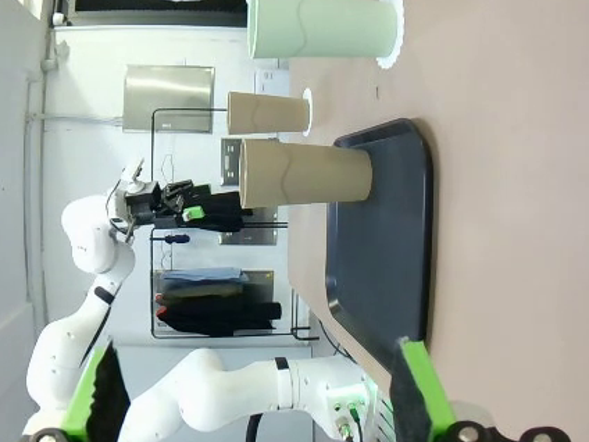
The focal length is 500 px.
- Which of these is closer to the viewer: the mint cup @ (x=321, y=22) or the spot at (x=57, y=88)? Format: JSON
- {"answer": "mint cup @ (x=321, y=22)"}
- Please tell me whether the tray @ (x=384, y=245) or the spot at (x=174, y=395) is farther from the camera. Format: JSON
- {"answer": "spot at (x=174, y=395)"}
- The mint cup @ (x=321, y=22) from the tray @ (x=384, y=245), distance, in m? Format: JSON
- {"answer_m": 0.25}
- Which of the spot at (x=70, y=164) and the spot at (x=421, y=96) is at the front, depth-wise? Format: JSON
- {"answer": "spot at (x=421, y=96)"}
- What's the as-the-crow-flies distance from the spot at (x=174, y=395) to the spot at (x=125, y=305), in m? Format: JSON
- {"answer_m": 3.41}
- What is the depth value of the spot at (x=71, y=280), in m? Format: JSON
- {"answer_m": 4.01}
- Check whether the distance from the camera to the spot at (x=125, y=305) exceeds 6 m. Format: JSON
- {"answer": false}
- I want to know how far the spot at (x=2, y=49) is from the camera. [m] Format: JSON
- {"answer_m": 2.94}
